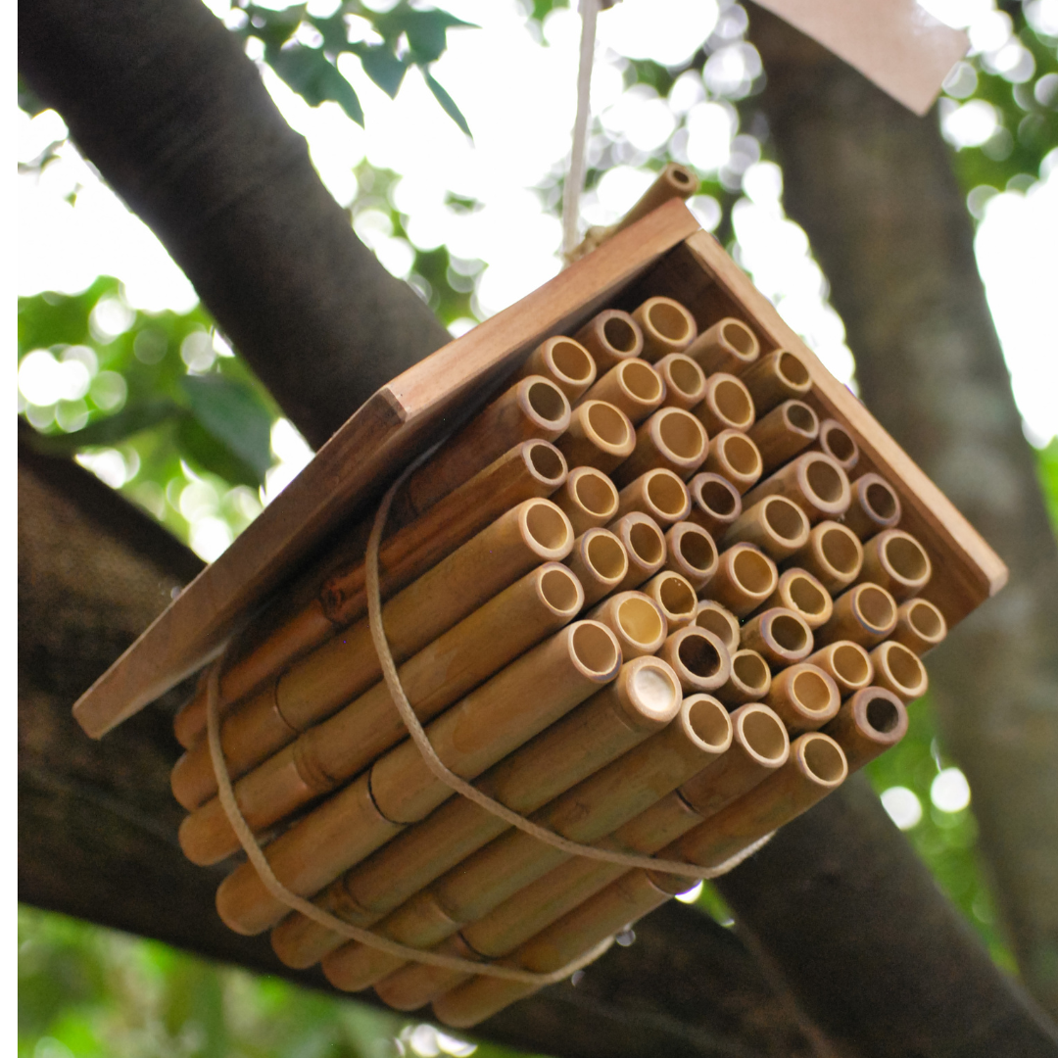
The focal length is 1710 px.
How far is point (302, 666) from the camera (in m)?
0.49
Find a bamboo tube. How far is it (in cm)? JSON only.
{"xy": [358, 649], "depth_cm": 47.6}
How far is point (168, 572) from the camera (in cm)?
61.4
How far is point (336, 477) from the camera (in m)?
0.46
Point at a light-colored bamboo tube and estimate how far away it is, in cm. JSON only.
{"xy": [413, 780], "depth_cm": 46.4}
